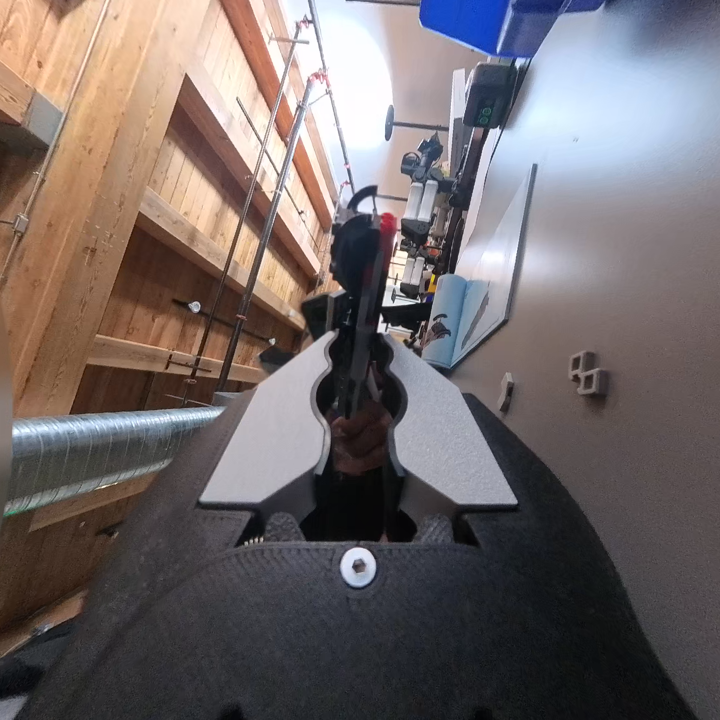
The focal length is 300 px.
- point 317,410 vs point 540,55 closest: Point 317,410.
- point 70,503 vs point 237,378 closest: Point 70,503.
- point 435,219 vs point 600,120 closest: Point 600,120.
